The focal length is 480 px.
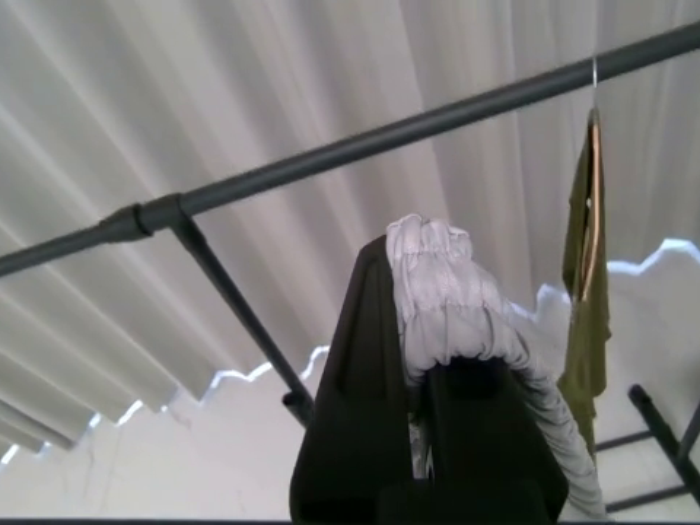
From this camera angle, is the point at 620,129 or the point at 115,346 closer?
the point at 620,129

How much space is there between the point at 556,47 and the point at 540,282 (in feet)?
2.436

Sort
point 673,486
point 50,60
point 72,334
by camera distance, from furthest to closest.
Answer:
1. point 72,334
2. point 673,486
3. point 50,60

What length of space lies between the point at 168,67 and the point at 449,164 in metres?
0.694

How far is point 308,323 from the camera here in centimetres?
158.6

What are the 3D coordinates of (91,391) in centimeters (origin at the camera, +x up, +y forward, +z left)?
(-44.6, 163.3, 89.2)

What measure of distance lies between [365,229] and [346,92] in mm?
392

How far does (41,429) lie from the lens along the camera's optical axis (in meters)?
1.672

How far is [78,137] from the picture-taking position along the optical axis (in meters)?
1.049

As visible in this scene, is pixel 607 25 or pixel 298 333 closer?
pixel 607 25

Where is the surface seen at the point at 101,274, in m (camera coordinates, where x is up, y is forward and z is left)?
(-0.035, 1.337, 0.700)

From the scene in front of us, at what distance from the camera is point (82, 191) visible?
114.5 cm

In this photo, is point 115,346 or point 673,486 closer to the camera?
point 673,486

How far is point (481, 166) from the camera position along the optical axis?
1.248 meters

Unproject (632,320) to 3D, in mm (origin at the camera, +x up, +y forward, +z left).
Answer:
(-178, 1444, -871)

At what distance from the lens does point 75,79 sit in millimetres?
956

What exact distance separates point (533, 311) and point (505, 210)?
1.396ft

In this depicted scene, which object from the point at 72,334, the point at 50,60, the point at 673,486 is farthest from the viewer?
the point at 72,334

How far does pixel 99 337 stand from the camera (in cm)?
148.6

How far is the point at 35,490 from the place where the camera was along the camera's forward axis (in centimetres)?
165.4

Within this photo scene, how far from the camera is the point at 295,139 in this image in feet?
3.703

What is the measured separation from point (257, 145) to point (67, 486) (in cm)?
138.6

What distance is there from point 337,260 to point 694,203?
1.117 meters
